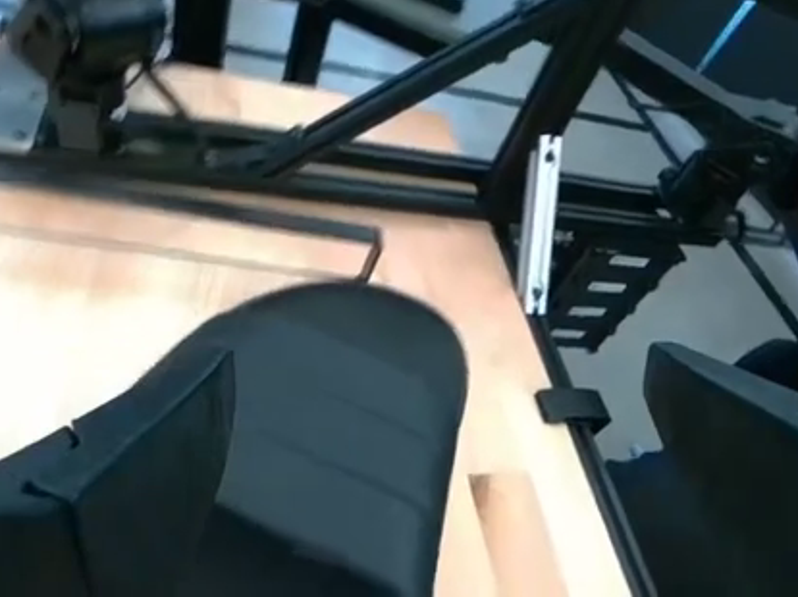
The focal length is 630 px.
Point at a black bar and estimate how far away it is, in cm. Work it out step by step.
Location: (583, 45)
Endpoints: (555, 40), (603, 66)
Size in pixels = sqrt((603 - 555)^2 + (66 - 40)^2) = 55 px
Real size: about 4.6 cm
Depth = focal length * real size / size in pixels = 630 * 4.6 / 55 = 52.7 cm
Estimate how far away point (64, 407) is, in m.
0.36
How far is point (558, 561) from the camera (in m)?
0.39
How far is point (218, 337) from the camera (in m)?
0.19
